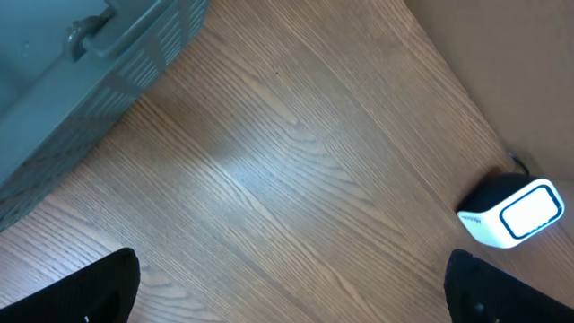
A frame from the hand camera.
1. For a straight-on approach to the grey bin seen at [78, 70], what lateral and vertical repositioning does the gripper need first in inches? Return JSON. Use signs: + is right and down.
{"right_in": -4.6, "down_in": -1.9}
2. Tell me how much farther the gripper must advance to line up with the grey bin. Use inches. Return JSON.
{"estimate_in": 3.8}
